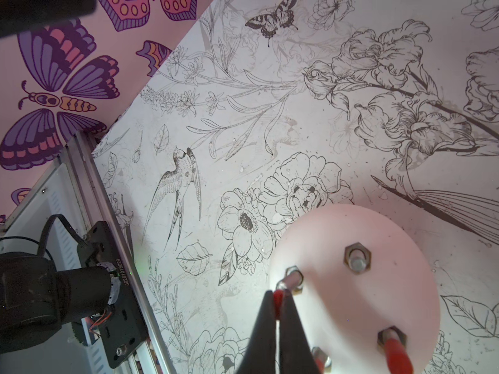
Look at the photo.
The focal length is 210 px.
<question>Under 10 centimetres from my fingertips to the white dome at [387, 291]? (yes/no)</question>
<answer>Yes.</answer>
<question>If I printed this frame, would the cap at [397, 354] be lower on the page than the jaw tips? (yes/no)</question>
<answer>Yes.</answer>
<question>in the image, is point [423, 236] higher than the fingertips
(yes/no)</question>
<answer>Yes.</answer>
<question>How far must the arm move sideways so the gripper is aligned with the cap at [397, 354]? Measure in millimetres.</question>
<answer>From here, 52 millimetres to the right.</answer>
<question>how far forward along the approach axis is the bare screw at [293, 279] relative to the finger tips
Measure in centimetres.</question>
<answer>About 2.2 centimetres, forward only.</answer>
